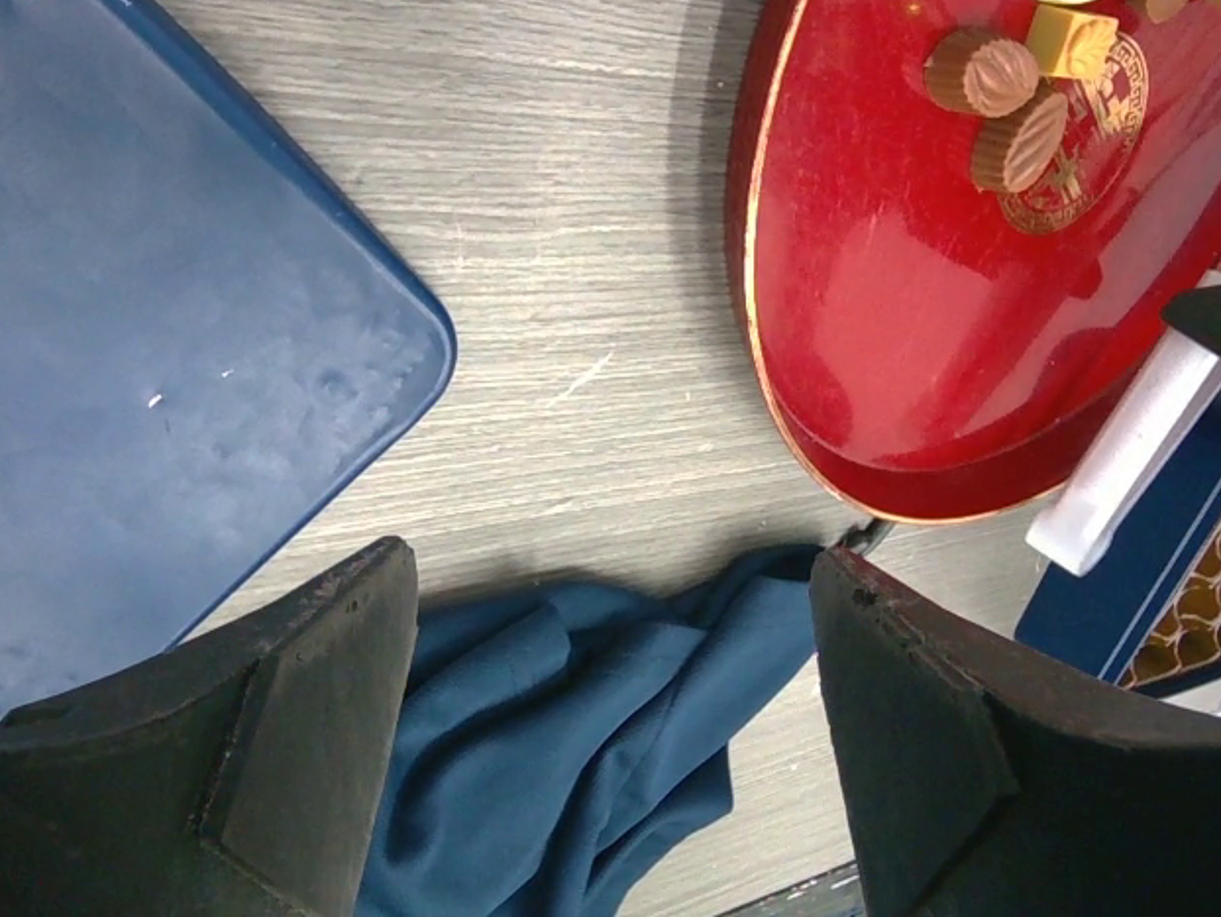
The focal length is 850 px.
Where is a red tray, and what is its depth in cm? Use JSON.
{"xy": [951, 307], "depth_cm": 32.0}
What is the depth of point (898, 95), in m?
0.26
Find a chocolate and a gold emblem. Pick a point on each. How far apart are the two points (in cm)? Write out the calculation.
Chocolate: pixel (980, 67), depth ~ 24.9 cm
Gold emblem: pixel (1106, 101), depth ~ 29.7 cm
Offset across the image ~ 6.6 cm
Depth offset = 29.7 - 24.9 = 4.8 cm
Straight-line distance = sqrt(offset across the image**2 + depth offset**2) = sqrt(6.6**2 + 4.8**2) = 8.2 cm
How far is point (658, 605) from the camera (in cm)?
32.2
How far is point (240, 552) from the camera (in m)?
0.23
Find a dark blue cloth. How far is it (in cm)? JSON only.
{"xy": [585, 690], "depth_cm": 29.4}
